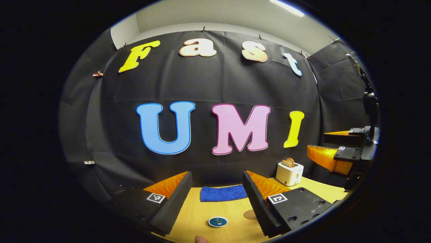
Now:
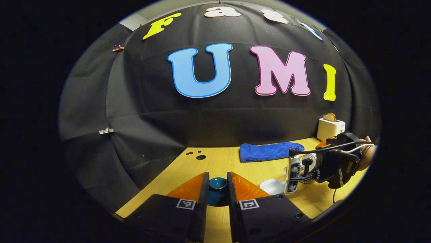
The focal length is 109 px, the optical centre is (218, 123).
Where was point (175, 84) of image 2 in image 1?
[143, 139]
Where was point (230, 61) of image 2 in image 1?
[191, 123]
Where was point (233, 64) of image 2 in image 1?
[194, 126]
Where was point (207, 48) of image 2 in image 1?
[171, 106]
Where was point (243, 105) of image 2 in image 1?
[201, 160]
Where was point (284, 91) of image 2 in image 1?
[240, 149]
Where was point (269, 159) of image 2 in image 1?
[224, 200]
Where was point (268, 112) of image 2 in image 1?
[223, 165]
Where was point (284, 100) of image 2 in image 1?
[240, 156]
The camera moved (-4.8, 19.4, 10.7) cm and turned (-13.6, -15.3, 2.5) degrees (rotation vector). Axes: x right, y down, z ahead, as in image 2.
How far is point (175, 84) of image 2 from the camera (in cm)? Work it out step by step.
Match in image 1: (143, 139)
Lens distortion: too large to triangulate
Depth by eye ~ 47.4 cm
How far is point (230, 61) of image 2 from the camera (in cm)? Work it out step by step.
Match in image 1: (191, 123)
Lens distortion: too large to triangulate
Depth by eye ~ 42.6 cm
